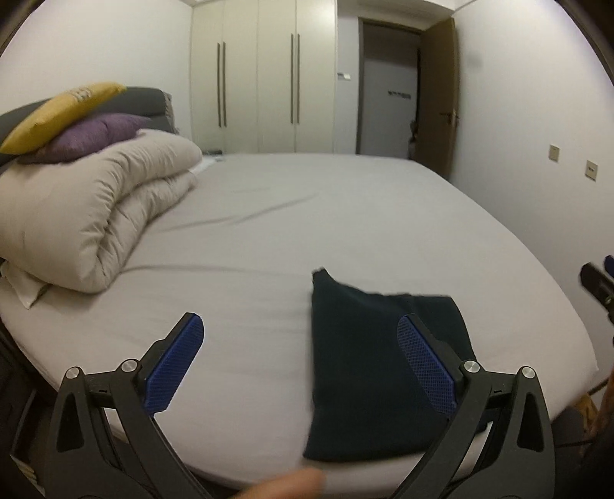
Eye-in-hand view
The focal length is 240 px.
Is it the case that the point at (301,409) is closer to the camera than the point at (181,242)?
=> yes
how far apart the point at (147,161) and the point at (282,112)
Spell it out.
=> one thousand seven hundred seventy-nine millimetres
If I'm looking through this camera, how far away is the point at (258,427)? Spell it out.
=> two hundred four millimetres
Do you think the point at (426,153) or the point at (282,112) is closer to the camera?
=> the point at (282,112)
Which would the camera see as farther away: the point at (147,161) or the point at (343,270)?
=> the point at (147,161)
